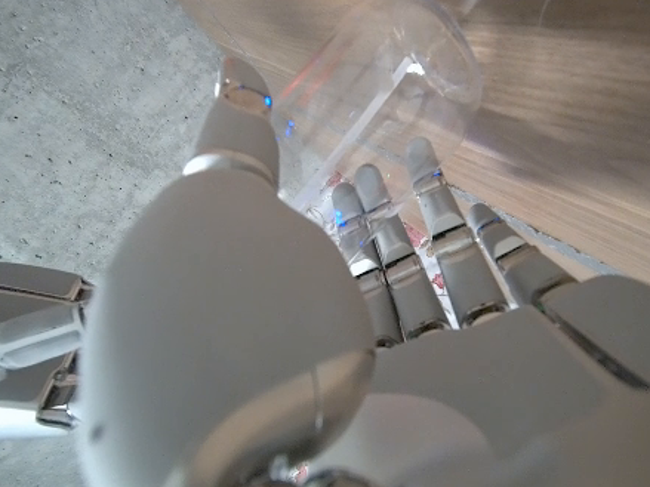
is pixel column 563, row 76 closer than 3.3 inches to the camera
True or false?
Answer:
false
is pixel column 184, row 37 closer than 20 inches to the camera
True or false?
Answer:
false
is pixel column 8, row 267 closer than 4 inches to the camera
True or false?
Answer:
false
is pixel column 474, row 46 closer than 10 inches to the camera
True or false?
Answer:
true
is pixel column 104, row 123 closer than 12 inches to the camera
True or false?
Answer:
false
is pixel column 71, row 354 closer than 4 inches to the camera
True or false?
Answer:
false
